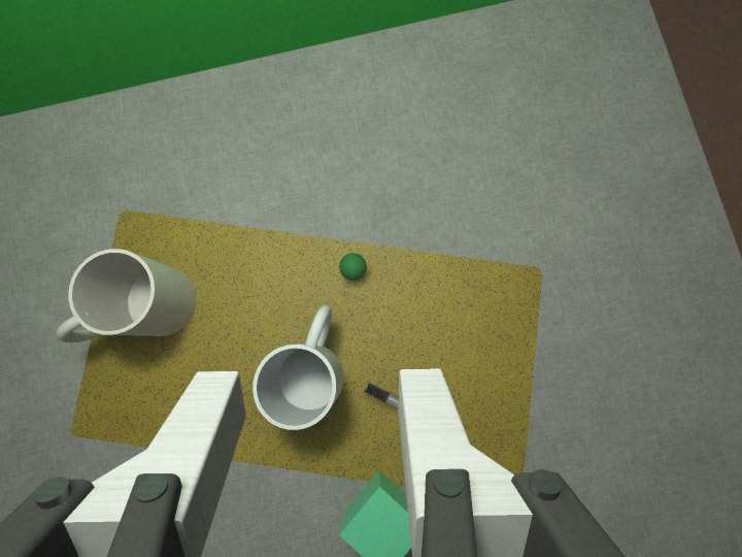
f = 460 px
Prompt: Give the lateral move that would center the gripper on the mug near x=300, y=379.
Response: left by 5.2 cm

Prompt: Relative to my gripper, is the bolt on the left or the right?
Response: right

Prompt: Operator question: is the block on the right of the gripper? True or false?
Response: true

Prompt: Would a 20 cm advance of the TCP along its approach vector fall short of the mug near x=300, y=379? True or false?
Response: true

